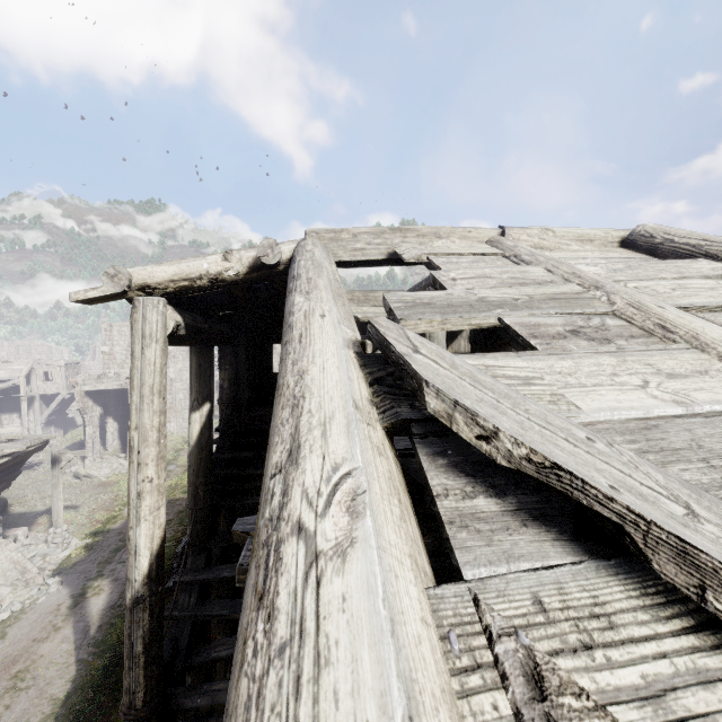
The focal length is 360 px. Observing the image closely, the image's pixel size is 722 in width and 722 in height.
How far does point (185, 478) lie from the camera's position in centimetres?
2391

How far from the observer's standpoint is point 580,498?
1.04 m

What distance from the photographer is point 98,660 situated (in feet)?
36.5

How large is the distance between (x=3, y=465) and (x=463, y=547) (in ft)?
59.4

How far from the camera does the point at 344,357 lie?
1.89 metres

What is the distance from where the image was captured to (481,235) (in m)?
4.81

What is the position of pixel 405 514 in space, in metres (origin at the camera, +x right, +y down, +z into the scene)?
(0.14, 0.50, 1.17)

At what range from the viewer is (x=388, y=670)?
70 centimetres

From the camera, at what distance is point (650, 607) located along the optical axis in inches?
35.8

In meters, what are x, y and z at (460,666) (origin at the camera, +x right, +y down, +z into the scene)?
(0.22, 0.68, 0.81)

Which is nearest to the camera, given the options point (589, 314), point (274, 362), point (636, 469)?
point (636, 469)

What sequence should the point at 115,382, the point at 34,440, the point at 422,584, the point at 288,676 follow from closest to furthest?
the point at 288,676, the point at 422,584, the point at 34,440, the point at 115,382

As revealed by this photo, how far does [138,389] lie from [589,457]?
4.80m

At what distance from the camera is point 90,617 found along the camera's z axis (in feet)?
41.6

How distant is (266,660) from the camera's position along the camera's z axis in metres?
0.78

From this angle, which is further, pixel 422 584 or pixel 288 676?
pixel 422 584

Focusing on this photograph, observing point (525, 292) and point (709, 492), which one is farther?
point (525, 292)

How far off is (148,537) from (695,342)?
570 cm

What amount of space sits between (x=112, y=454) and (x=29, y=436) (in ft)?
55.4

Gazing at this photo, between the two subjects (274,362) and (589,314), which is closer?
(589,314)

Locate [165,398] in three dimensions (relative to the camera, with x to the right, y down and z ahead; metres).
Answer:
(-2.54, 0.49, 4.68)

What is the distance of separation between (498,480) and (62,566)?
70.0 ft

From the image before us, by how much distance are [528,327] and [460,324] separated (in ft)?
1.54
